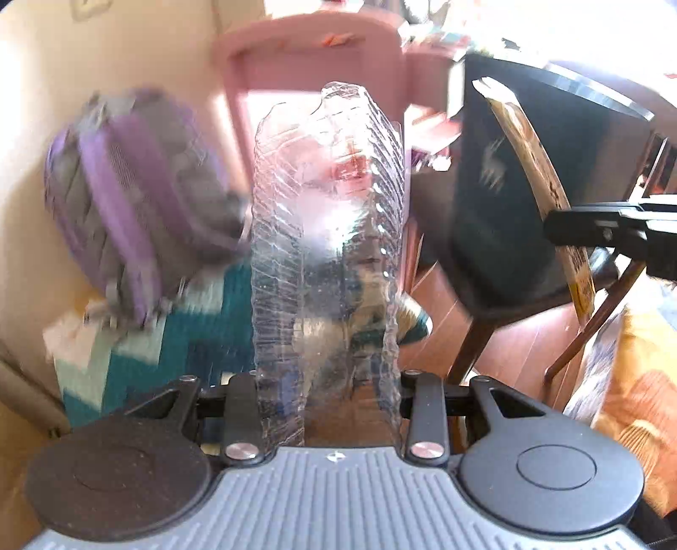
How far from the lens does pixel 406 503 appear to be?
4.7 cm

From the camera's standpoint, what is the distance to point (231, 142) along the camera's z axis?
734 millimetres

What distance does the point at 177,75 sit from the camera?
21.10 inches

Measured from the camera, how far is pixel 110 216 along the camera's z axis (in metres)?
0.448

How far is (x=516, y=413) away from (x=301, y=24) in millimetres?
579

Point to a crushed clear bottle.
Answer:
[328, 237]

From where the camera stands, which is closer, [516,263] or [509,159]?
[509,159]

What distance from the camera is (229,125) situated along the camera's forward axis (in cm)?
70.6

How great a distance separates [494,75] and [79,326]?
0.859 meters

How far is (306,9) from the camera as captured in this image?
1.448ft

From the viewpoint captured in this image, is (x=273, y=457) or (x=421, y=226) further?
(x=421, y=226)

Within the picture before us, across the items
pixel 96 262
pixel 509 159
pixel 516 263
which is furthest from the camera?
pixel 96 262

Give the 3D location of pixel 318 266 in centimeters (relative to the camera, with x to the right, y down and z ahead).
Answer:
(-0.6, -0.5, 10.1)

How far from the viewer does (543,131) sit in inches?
9.42

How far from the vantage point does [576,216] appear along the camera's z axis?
121 millimetres

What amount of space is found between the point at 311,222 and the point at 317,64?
0.521 m

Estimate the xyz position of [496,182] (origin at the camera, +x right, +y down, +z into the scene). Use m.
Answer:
(0.192, -0.121, 0.336)

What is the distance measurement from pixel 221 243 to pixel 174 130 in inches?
9.65
